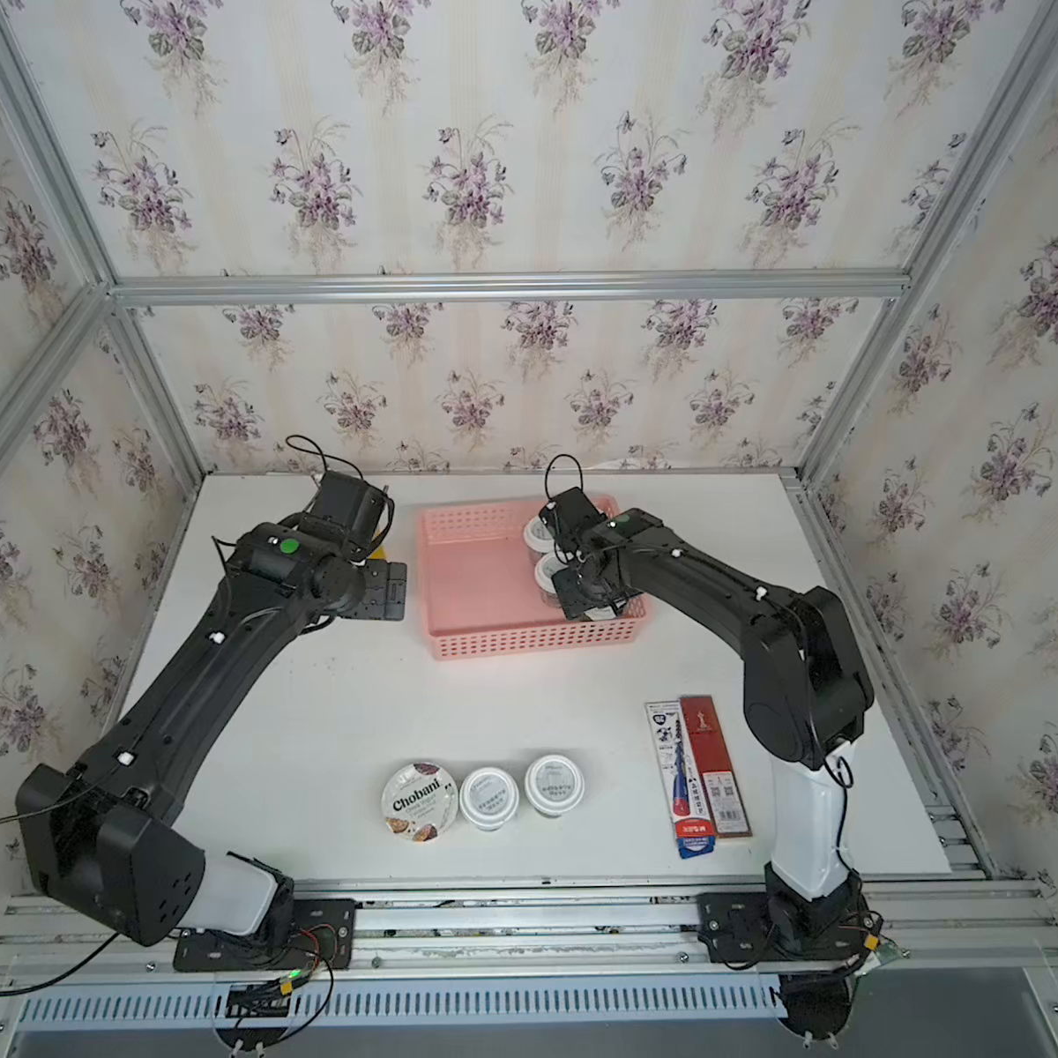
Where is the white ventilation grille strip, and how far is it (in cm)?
(672, 1004), 71.2 cm
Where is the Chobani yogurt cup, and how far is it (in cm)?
(420, 801), 79.7 cm
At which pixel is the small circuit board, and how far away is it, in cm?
(269, 998), 72.2 cm
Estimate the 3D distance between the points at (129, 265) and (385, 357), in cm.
39.3
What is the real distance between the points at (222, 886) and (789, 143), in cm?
107.5
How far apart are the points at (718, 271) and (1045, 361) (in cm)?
42.6
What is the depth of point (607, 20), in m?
0.75
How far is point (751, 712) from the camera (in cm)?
56.4
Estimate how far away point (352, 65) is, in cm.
77.7
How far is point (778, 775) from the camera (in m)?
0.60
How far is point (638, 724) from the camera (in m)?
0.92
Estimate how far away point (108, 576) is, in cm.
99.3
